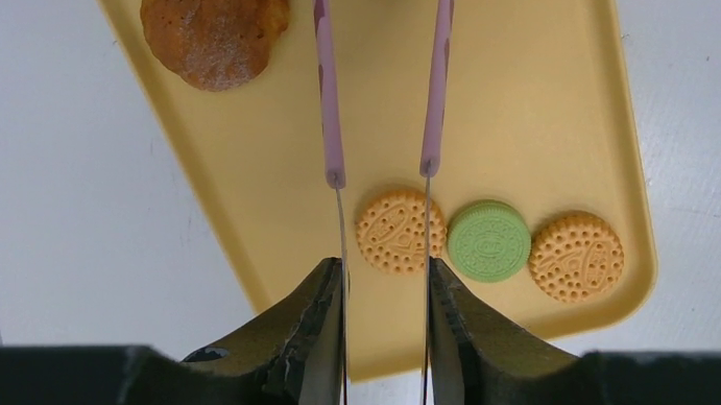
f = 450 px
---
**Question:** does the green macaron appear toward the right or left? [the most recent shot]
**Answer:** Right

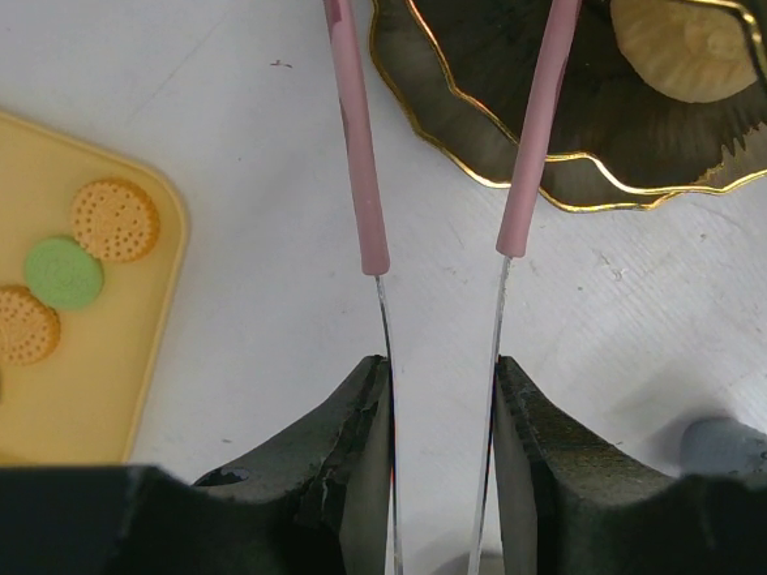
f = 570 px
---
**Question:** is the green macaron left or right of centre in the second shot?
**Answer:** Left

